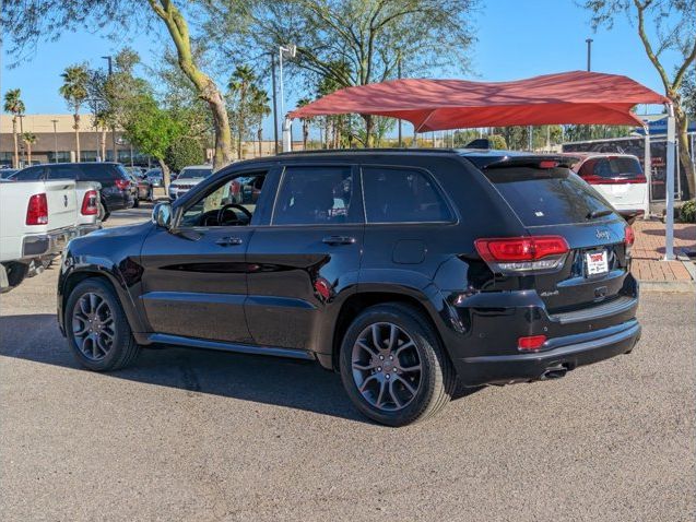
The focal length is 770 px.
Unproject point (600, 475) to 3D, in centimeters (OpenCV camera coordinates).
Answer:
(136, 116, 413)

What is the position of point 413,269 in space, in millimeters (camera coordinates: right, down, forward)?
(404, 50, 4722)

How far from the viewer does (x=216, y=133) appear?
20065mm

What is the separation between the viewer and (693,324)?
7.98 m

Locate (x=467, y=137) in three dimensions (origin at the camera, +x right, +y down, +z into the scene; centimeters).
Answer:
(786, -818, 5062)

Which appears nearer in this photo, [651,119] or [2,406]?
[2,406]

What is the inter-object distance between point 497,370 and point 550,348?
13.4 inches

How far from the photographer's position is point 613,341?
4909 millimetres

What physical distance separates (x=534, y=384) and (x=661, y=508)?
2056 mm

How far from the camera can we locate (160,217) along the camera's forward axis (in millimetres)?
5899

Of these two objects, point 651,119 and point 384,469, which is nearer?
point 384,469

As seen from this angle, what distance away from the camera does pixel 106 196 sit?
2358 cm

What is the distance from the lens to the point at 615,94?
41.7ft

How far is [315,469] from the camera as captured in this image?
4270mm

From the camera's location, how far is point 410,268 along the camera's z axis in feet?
15.5

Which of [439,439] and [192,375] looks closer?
[439,439]

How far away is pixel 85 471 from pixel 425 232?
2403 millimetres

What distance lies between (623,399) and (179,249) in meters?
3.40

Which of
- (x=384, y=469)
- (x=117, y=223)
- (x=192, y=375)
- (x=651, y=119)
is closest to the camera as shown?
(x=384, y=469)

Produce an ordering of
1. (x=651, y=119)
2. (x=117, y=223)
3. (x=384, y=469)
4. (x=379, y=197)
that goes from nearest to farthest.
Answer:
(x=384, y=469) < (x=379, y=197) < (x=651, y=119) < (x=117, y=223)

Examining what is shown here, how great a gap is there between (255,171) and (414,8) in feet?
68.1

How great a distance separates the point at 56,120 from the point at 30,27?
65.0m

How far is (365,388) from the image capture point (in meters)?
5.03
